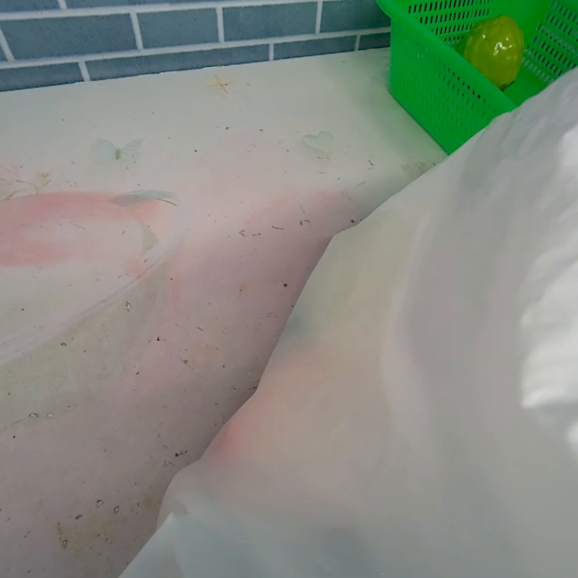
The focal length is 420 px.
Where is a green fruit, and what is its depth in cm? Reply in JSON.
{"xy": [492, 50], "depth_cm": 46.4}
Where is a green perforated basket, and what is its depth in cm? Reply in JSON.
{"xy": [438, 0], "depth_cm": 48.7}
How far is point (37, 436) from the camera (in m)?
0.259
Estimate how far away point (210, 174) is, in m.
0.397
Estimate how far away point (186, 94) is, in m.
0.454
